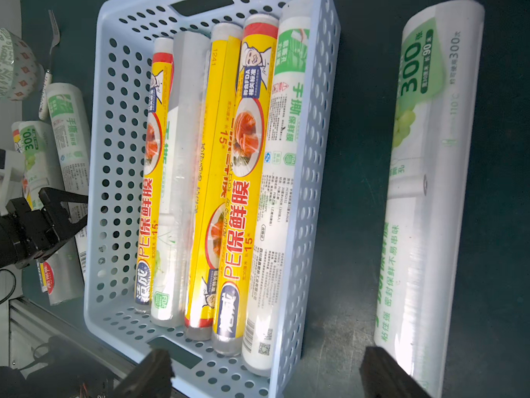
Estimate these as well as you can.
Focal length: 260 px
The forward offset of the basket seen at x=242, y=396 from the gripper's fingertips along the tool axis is 0.073 m.
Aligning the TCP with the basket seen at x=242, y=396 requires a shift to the left.
